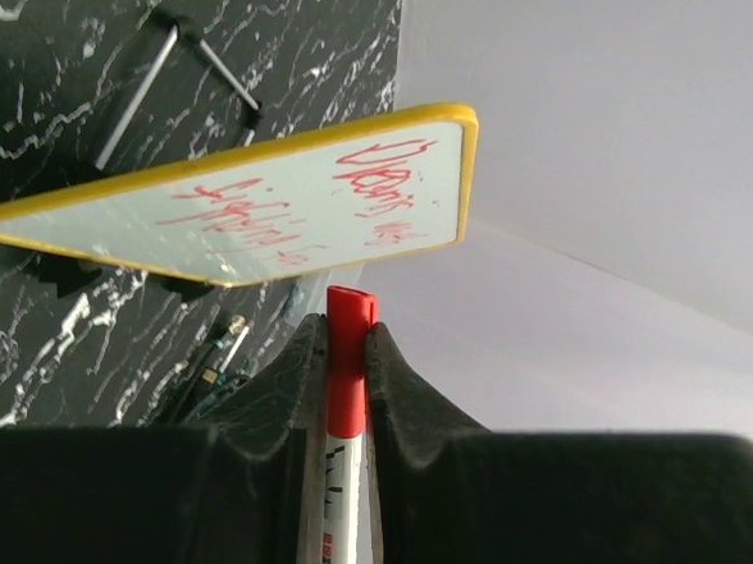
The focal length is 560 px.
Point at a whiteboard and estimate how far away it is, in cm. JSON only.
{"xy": [346, 193], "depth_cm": 26.5}
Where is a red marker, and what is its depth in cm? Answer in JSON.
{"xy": [350, 305], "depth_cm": 14.1}
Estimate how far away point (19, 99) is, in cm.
24.7
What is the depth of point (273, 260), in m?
0.401
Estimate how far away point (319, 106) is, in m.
0.577
